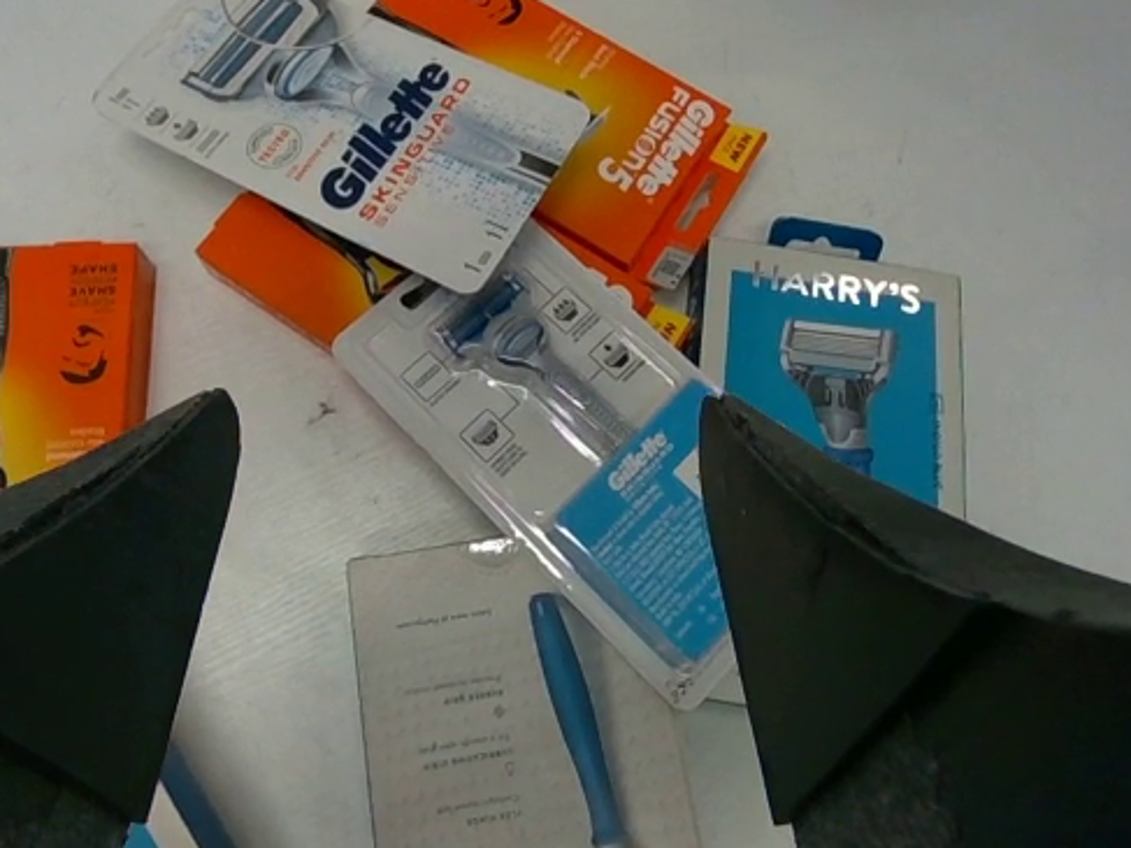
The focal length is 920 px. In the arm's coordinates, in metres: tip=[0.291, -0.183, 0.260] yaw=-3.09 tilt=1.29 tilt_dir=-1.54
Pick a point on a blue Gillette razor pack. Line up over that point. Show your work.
Blue Gillette razor pack: at (535, 386)
Where the gripper would land: (454, 571)
Gap right in the image ≈ 0.030 m
Gap up in the image ≈ 0.073 m
Image right, in the arm's axes = (cos(yaw), sin(yaw)) = (cos(-3.09), sin(-3.09)) = (-0.999, -0.052)
Image up, in the arm's axes = (-sin(yaw), cos(yaw)) = (0.052, -0.999)
Move = gap right · image right + gap up · image up = 0.030 · (-0.999, -0.052) + 0.073 · (0.052, -0.999) = (-0.026, -0.074) m
Target = tip + move = (0.291, -0.183) + (-0.026, -0.074) = (0.265, -0.257) m
Length of the move = √((-0.026)² + (-0.074)²) = 0.078 m
Lined up already (within 0.02 m)? 0.078 ≥ 0.02, so no
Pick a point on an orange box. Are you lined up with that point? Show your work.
Orange box: at (12, 365)
Where the gripper would land: (454, 571)
Gap right in the image ≈ -0.182 m
Gap up in the image ≈ 0.079 m
Image right, in the arm's axes = (cos(yaw), sin(yaw)) = (cos(-3.09), sin(-3.09)) = (-0.999, -0.052)
Image up, in the arm's axes = (-sin(yaw), cos(yaw)) = (0.052, -0.999)
Move = gap right · image right + gap up · image up = -0.182 · (-0.999, -0.052) + 0.079 · (0.052, -0.999) = (0.186, -0.069) m
Target = tip + move = (0.291, -0.183) + (0.186, -0.069) = (0.477, -0.252) m
Length of the move = √(0.186² + (-0.069)²) = 0.198 m
Lined up (within 0.02 m)? 0.198 ≥ 0.02, so no
